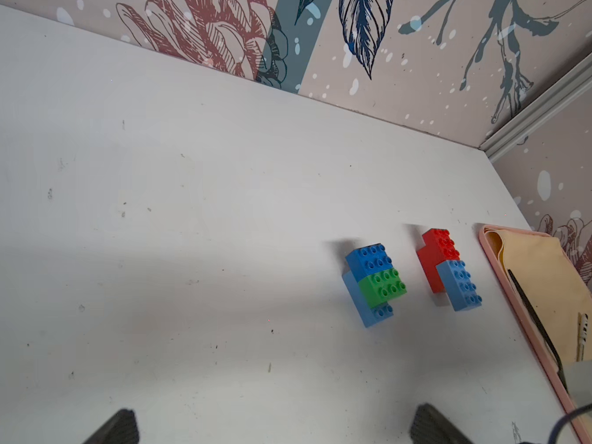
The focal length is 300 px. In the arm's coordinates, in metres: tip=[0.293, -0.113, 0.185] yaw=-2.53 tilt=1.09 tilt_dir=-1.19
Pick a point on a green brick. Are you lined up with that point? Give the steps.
Green brick: pixel (380, 286)
Spot straight below the gripper: (182, 441)
Gap right in the picture ~ 0.192 m
Gap up in the picture ~ 0.141 m
Picture right, in the arm's axes = (cos(yaw), sin(yaw)) = (cos(-2.53), sin(-2.53)) = (-0.819, -0.574)
Picture up, in the arm's axes = (-sin(yaw), cos(yaw)) = (0.574, -0.819)
Move = gap right * picture right + gap up * picture up = 0.192 * (-0.819, -0.574) + 0.141 * (0.574, -0.819) = (-0.076, -0.226) m
Target = tip + move = (0.293, -0.113) + (-0.076, -0.226) = (0.217, -0.339) m
Length of the move = sqrt((-0.076)**2 + (-0.226)**2) = 0.238 m
Lined up (within 0.02 m)? 0.238 >= 0.02, so no
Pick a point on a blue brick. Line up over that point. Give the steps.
Blue brick: pixel (457, 283)
Spot straight below the gripper: (182, 441)
Gap right in the picture ~ 0.325 m
Gap up in the picture ~ 0.170 m
Picture right, in the arm's axes = (cos(yaw), sin(yaw)) = (cos(-2.53), sin(-2.53)) = (-0.819, -0.574)
Picture up, in the arm's axes = (-sin(yaw), cos(yaw)) = (0.574, -0.819)
Move = gap right * picture right + gap up * picture up = 0.325 * (-0.819, -0.574) + 0.170 * (0.574, -0.819) = (-0.169, -0.326) m
Target = tip + move = (0.293, -0.113) + (-0.169, -0.326) = (0.124, -0.439) m
Length of the move = sqrt((-0.169)**2 + (-0.326)**2) = 0.367 m
Lined up already (within 0.02 m)? 0.367 >= 0.02, so no
